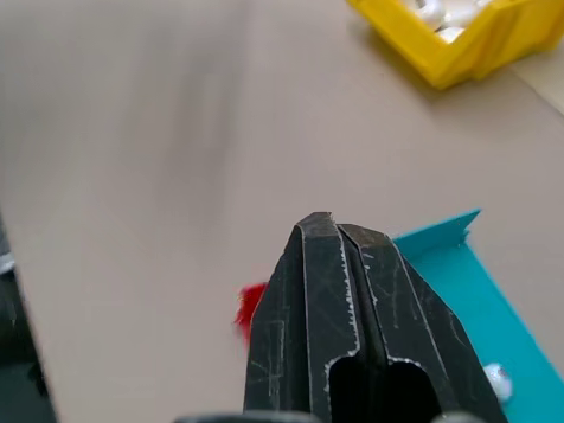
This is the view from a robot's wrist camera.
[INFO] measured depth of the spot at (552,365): 228 millimeters
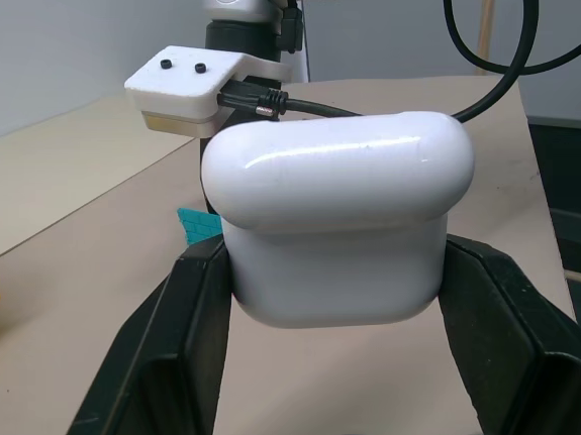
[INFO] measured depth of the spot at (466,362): 78 millimeters
